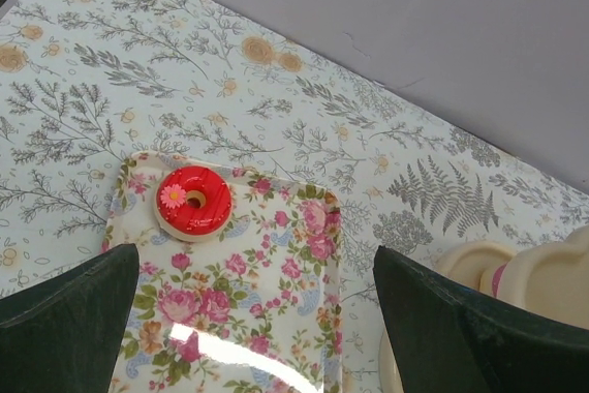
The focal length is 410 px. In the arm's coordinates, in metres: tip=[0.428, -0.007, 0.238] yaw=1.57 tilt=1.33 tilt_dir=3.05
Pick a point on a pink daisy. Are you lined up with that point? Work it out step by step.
Pink daisy: at (173, 195)
Where the gripper would land if it went straight down: (174, 332)
Offset right in the picture ≈ -0.016 m
Offset up in the picture ≈ 0.105 m
Picture right, in the arm's axes = (cos(yaw), sin(yaw)) = (cos(1.57), sin(1.57)) = (0.001, 1.000)
Picture up, in the arm's axes = (-sin(yaw), cos(yaw)) = (-1.000, 0.001)
Move = offset right × picture right + offset up × picture up = -0.016 × (0.001, 1.000) + 0.105 × (-1.000, 0.001) = (-0.105, -0.016) m
New position = tip + move = (0.428, -0.007) + (-0.105, -0.016) = (0.323, -0.023) m
Length of the move = √((-0.105)² + (-0.016)²) = 0.106 m
Lined up (within 0.02 m)? 0.106 ≥ 0.02, so no
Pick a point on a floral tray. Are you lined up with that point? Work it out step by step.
Floral tray: at (233, 342)
Where the gripper would land if it went straight down: (174, 332)
Offset right in the picture ≈ 0.049 m
Offset up in the picture ≈ -0.005 m
Picture right, in the arm's axes = (cos(yaw), sin(yaw)) = (cos(1.57), sin(1.57)) = (0.001, 1.000)
Picture up, in the arm's axes = (-sin(yaw), cos(yaw)) = (-1.000, 0.001)
Move = offset right × picture right + offset up × picture up = 0.049 × (0.001, 1.000) + (-0.005) × (-1.000, 0.001) = (0.005, 0.049) m
New position = tip + move = (0.428, -0.007) + (0.005, 0.049) = (0.433, 0.042) m
Length of the move = √(0.005² + 0.049²) = 0.049 m
Lined up (within 0.02 m)? 0.049 ≥ 0.02, so no
